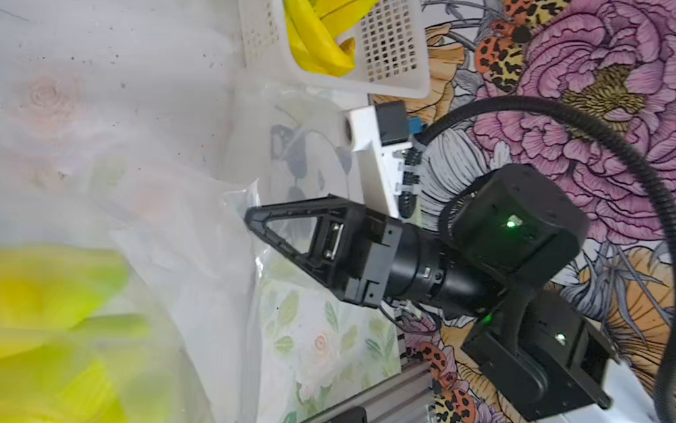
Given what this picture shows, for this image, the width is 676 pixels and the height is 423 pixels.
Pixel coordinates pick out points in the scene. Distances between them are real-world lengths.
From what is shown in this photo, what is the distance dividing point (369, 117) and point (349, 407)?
0.47 metres

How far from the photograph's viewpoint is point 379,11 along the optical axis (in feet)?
2.67

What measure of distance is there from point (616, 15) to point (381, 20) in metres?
0.31

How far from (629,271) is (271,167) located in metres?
0.50

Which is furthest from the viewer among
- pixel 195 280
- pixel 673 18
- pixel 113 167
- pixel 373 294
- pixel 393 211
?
pixel 673 18

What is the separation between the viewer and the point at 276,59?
20.78 inches

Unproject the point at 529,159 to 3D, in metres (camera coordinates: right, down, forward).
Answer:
(0.277, -0.077, 0.794)

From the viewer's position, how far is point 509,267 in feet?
1.26

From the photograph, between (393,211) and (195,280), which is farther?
(195,280)

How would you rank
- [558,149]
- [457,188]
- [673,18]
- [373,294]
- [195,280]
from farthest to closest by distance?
[457,188]
[558,149]
[673,18]
[195,280]
[373,294]

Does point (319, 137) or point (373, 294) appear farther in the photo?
point (319, 137)

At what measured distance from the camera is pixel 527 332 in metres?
0.38

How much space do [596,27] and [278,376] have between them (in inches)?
24.70

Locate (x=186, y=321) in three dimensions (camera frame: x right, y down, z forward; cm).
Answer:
(-17.0, 11.5, 48.2)

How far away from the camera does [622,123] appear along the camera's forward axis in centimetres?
72.9

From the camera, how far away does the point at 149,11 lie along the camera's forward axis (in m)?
0.49

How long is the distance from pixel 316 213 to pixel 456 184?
1.738 ft

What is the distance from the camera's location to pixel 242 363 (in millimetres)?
540

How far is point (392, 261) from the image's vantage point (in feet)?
1.16

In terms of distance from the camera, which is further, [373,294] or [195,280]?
[195,280]

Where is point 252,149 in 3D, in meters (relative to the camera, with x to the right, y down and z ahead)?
(-0.117, -0.078, 0.595)

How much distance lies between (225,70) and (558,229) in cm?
40.6

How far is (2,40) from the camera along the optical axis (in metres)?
0.35
